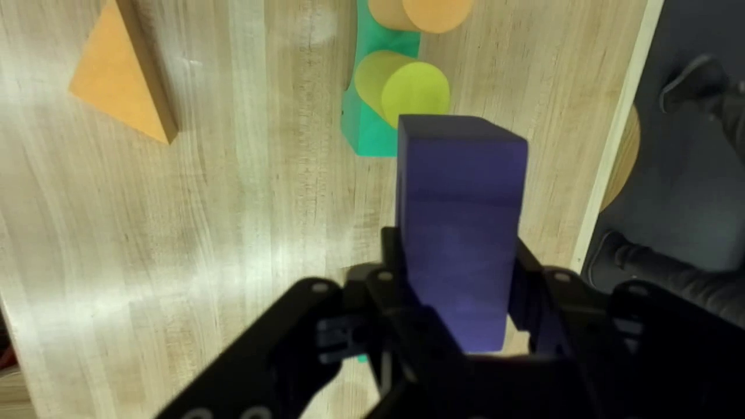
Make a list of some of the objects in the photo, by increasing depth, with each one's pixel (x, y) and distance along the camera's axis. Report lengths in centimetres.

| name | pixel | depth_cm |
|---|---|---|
| orange triangular block | [116, 73] | 29.3 |
| green block | [367, 133] | 30.7 |
| round wooden stool | [627, 155] | 88.0 |

